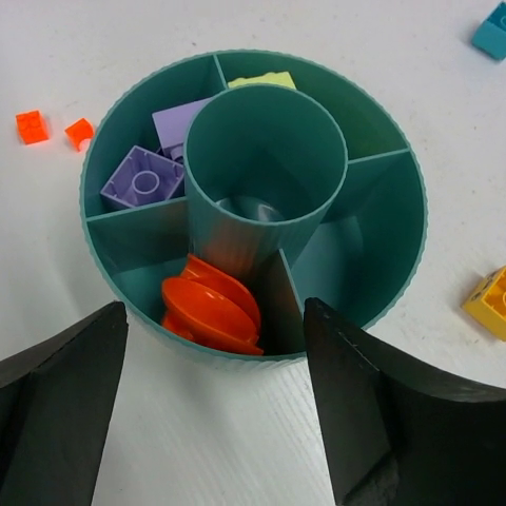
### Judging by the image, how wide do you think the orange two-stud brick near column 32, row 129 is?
0.018 m

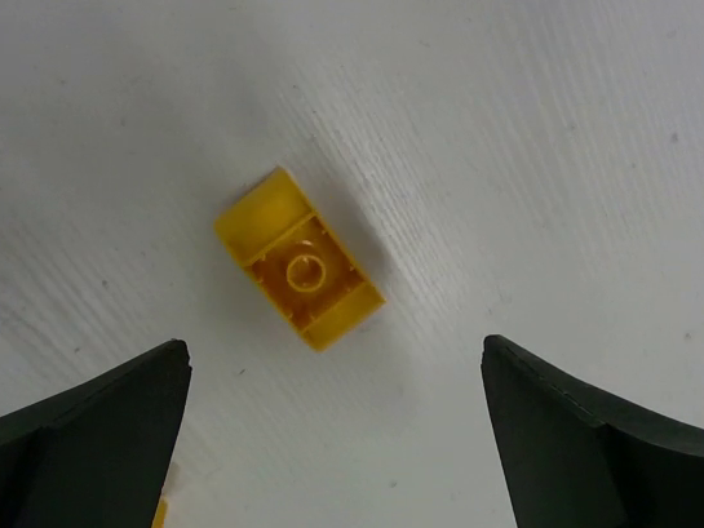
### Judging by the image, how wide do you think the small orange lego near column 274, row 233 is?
0.031 m

